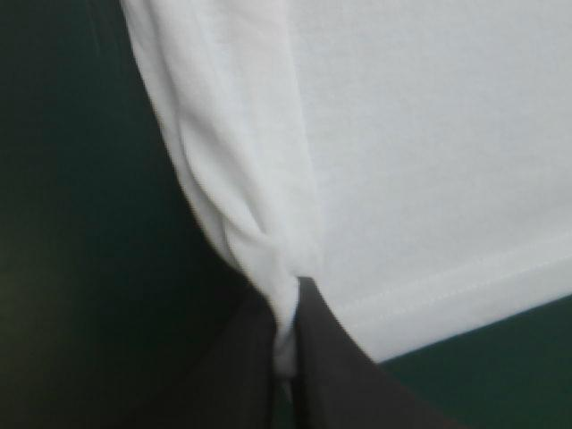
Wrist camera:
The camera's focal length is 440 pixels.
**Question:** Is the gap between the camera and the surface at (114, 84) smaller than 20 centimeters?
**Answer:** yes

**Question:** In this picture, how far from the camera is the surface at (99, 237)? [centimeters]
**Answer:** 13.2 centimeters

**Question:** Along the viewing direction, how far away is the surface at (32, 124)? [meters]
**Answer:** 0.128 meters

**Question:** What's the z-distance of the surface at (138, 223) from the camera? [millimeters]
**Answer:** 134 millimeters

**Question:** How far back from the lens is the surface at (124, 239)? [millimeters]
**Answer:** 133 millimeters

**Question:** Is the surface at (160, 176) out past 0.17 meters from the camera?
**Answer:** no

